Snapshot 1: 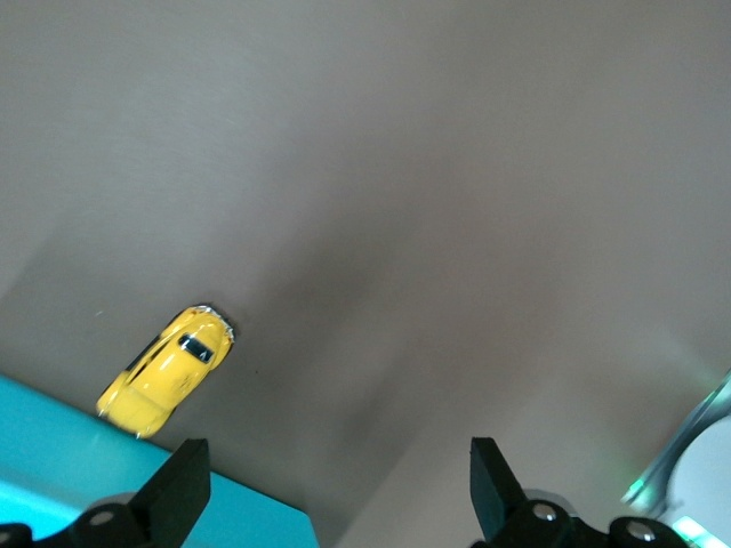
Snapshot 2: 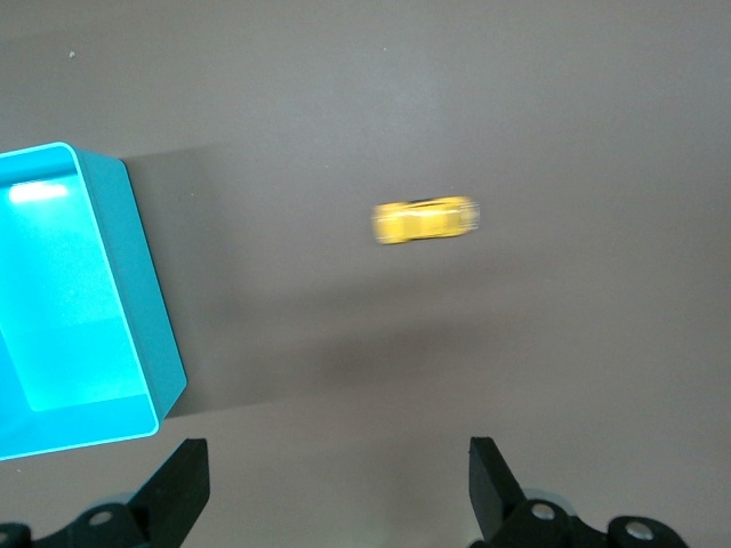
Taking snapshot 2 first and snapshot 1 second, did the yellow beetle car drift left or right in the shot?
Left.
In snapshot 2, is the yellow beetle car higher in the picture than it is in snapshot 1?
Yes.
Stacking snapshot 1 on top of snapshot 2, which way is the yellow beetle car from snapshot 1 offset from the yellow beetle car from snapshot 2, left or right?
Left.
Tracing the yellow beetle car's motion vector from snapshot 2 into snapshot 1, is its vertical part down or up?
Down.
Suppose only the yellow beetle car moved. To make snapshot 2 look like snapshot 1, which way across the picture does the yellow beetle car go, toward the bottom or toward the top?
Toward the bottom.
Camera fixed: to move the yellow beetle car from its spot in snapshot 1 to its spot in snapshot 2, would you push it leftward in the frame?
No.
